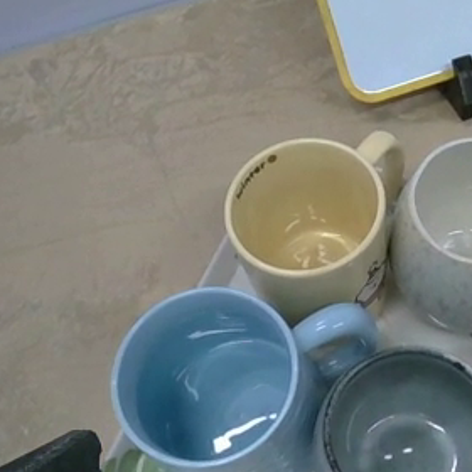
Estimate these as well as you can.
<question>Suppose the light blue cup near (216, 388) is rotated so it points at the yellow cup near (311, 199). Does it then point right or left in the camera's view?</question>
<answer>right</answer>
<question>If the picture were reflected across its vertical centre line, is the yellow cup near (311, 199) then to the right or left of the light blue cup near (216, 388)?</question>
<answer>left</answer>
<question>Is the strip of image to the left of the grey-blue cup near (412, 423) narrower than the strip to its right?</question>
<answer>no</answer>
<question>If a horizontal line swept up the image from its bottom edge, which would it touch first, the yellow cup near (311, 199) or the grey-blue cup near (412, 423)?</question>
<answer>the grey-blue cup</answer>
